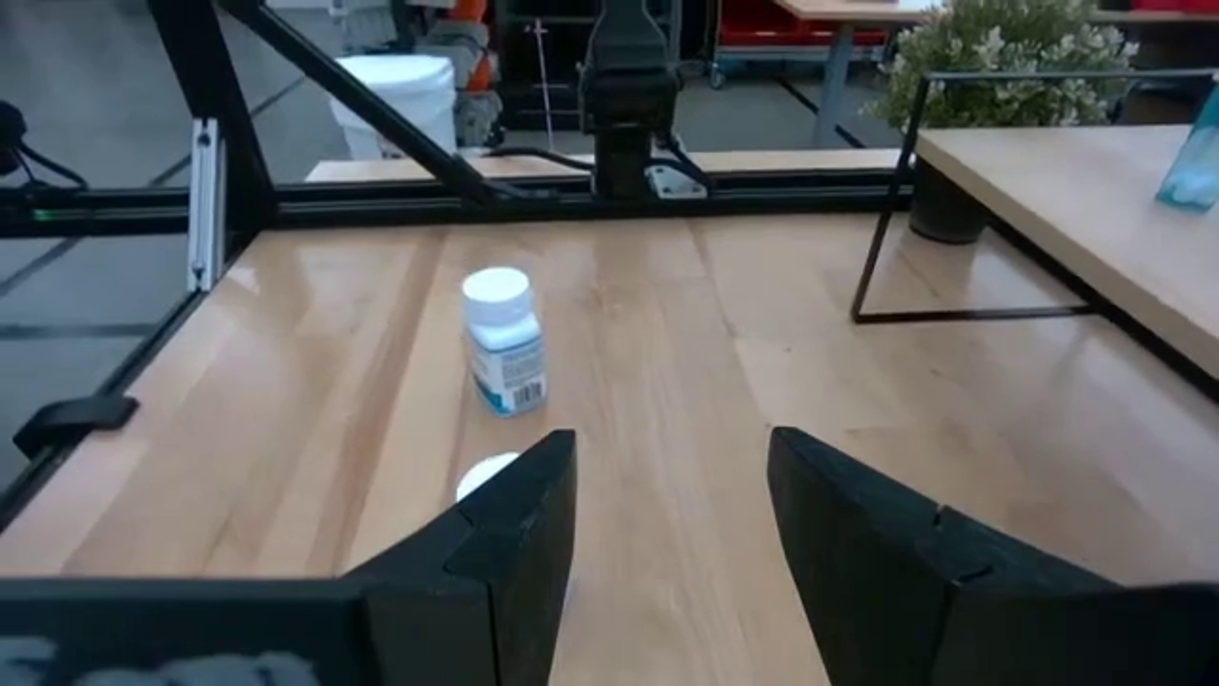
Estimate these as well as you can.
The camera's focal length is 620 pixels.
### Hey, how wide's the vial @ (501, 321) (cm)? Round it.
4

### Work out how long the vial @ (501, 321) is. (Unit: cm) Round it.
9

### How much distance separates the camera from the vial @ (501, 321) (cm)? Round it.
36

